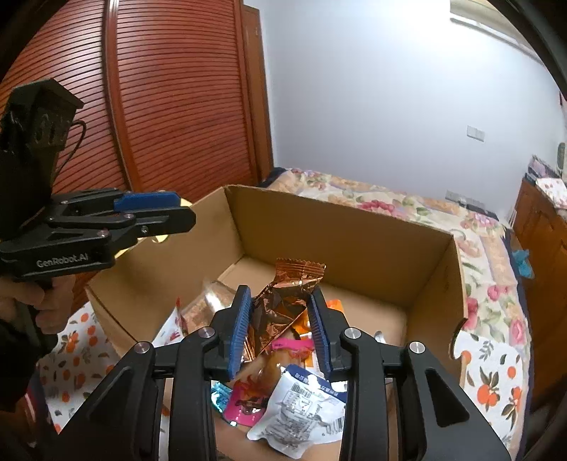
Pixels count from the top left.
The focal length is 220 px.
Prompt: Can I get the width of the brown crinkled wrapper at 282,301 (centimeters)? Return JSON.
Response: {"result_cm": 2.4}

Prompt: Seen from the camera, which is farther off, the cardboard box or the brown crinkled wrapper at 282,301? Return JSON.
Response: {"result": "cardboard box"}

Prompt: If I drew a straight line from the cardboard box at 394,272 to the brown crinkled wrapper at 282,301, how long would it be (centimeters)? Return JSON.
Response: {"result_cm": 18.2}

